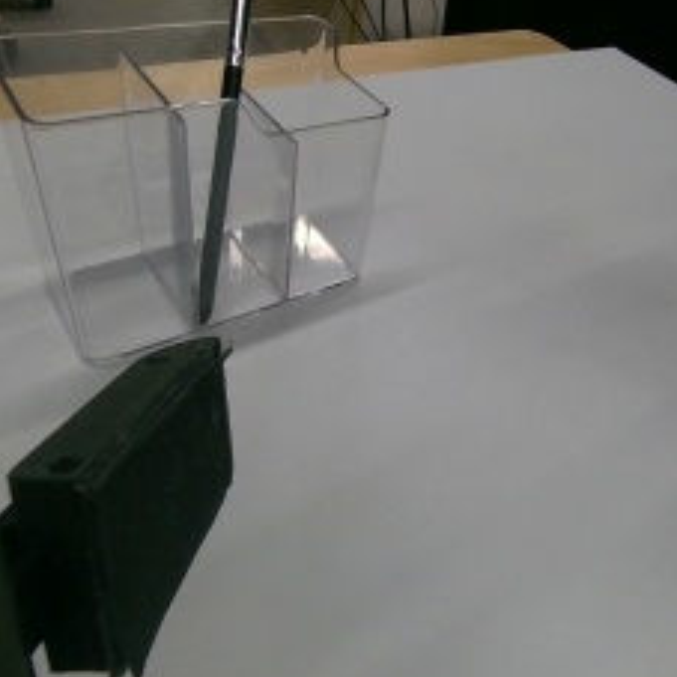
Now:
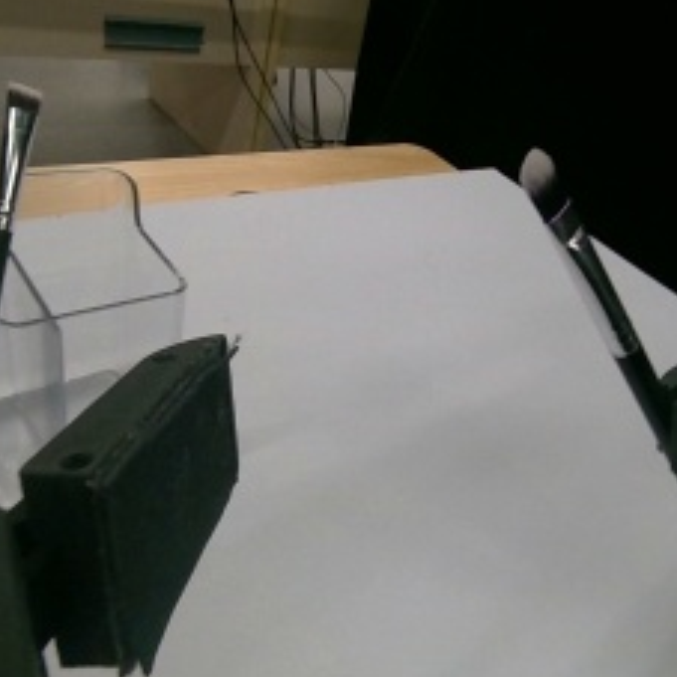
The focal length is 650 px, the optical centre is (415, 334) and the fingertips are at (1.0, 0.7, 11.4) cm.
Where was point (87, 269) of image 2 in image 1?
[291, 103]
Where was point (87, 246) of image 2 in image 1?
[285, 86]
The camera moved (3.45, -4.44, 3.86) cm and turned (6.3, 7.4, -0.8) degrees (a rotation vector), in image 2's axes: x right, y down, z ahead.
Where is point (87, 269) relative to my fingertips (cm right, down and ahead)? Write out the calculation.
Same point in image 1: (291, 103)
Lens distortion: small
Corrected for the turn = (291, 103) rotated by (-6.3, -7.4, 0.8) degrees = (210, 172)
Disparity in x = 210 - 87 = 123 px
Pixels from centre = 210 - 415 = -205 px
Depth = (focal length * move right - pixels from centre * move ahead) / disparity = (650 * 3.45 - (-205) * 3.86) / 123 = (2242.5 - (-791.3)) / 123 = 3033.8 / 123 = 24.7 cm
Right of the camera = (x - centre x) * depth / focal length = (87 - 415) * 24.7 / 650 = -12.5 cm
Down from the camera = (y - centre y) * depth / focal length = (269 - 334) * 24.7 / 650 = -2.5 cm
From the fingertips = (right, down, depth) - fingertips = (-12.5, -2.5, 24.7) - (1.0, 0.7, 11.4) = (-13.5, -3.2, 13.3) cm
Between the fingers? no
